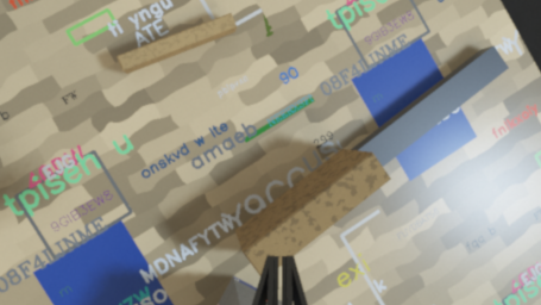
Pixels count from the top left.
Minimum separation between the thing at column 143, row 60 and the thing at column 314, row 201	4 inches
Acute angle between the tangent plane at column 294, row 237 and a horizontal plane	0 degrees
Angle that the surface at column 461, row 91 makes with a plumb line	90 degrees
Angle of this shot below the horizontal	82 degrees
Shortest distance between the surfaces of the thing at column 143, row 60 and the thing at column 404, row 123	4 inches
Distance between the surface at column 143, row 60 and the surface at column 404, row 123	6 inches
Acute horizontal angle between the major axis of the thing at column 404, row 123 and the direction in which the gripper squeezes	37 degrees
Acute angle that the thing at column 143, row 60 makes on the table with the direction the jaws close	24 degrees
